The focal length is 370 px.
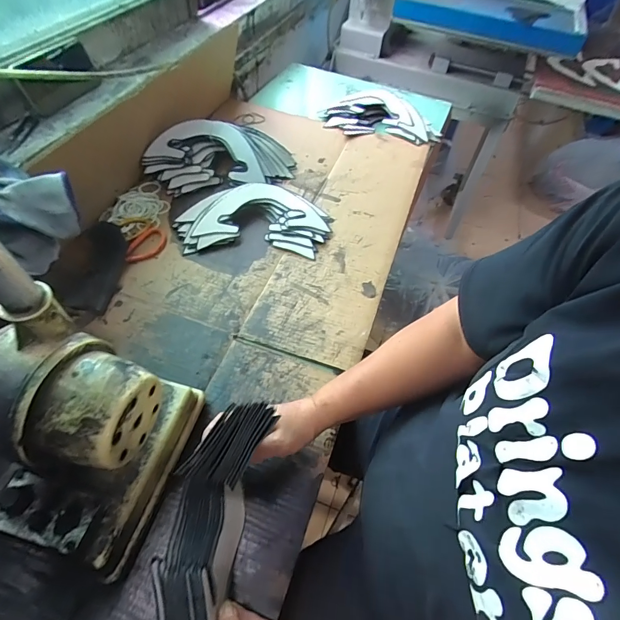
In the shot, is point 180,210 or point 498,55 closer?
point 180,210

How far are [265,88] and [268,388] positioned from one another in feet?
3.340

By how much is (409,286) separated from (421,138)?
24.44 inches

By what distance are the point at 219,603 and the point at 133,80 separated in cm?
88.5

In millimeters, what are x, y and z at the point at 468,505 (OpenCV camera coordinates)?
(115, 142, 272)

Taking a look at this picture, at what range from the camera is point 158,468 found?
43.4cm

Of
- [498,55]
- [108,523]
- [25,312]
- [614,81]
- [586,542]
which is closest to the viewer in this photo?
[586,542]

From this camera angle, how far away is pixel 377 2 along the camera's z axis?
4.004ft

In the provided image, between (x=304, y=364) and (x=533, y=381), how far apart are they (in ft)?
1.193

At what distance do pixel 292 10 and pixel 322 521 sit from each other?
1.713 m

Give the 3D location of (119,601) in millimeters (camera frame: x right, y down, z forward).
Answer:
(-201, 307, 394)

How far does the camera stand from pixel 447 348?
0.414 meters

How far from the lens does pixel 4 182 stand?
18.86 inches

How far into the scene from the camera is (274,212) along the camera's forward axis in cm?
74.0

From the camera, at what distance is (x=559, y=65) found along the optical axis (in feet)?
4.025

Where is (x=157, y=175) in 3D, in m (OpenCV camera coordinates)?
(-0.318, -0.282, 0.782)

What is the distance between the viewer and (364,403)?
1.448 feet

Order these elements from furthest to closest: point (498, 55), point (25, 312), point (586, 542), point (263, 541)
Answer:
point (498, 55), point (263, 541), point (25, 312), point (586, 542)

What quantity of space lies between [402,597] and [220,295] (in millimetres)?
475

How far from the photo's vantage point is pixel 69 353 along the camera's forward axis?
340mm

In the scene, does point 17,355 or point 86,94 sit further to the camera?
point 86,94

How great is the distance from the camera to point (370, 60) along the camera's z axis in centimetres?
134.6

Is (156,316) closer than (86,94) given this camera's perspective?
Yes
